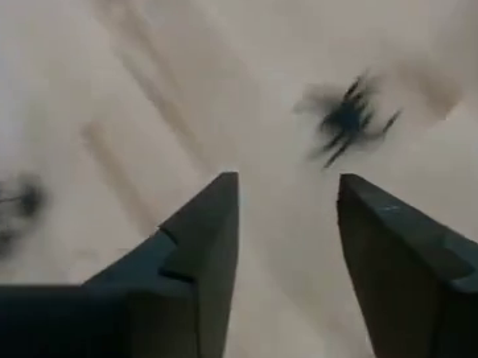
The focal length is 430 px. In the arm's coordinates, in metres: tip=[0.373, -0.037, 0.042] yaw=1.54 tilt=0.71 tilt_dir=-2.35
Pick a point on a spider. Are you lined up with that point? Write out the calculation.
Spider: at (346, 111)
Going straight down, the gripper lands at: (357, 190)
Offset right in the image ≈ -0.003 m
Offset up in the image ≈ 0.027 m
Image right, in the arm's axes = (cos(yaw), sin(yaw)) = (cos(1.54), sin(1.54)) = (0.031, 1.000)
Image up, in the arm's axes = (-sin(yaw), cos(yaw)) = (-1.000, 0.031)
Move = offset right × image right + offset up × image up = -0.003 × (0.031, 1.000) + 0.027 × (-1.000, 0.031) = (-0.027, -0.002) m
Target = tip + move = (0.373, -0.037) + (-0.027, -0.002) = (0.346, -0.039) m
Distance to move = √((-0.027)² + (-0.002)²) = 0.027 m
Lined up (within 0.02 m)? 0.027 ≥ 0.02, so no
